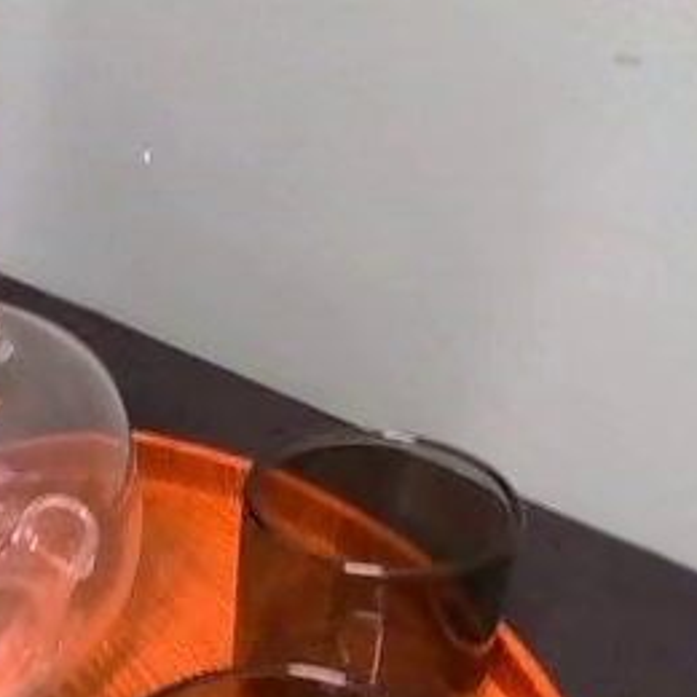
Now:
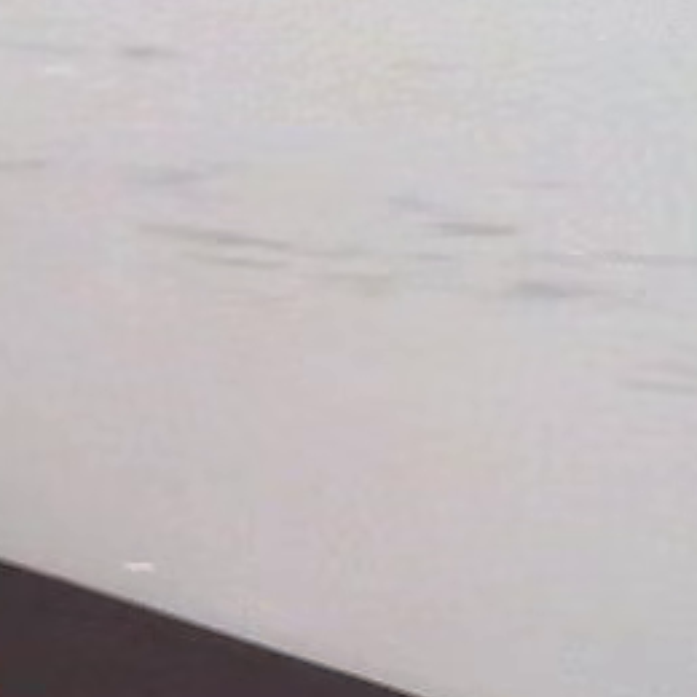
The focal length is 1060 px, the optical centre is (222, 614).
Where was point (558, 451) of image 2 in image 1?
out of view
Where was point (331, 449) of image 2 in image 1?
out of view
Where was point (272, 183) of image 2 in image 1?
out of view
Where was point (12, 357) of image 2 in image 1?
[633, 234]
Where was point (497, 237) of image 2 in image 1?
out of view
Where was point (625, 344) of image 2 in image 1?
out of view
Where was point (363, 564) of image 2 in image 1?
out of view
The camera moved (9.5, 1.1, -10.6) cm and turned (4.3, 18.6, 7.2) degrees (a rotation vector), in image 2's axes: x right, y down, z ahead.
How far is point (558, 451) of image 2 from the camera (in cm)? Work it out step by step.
Match in image 1: out of view, so can't triangulate
Depth by eye ≈ 38.2 cm
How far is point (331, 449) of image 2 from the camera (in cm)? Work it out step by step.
Match in image 1: out of view, so can't triangulate
Depth by eye ≈ 42.0 cm
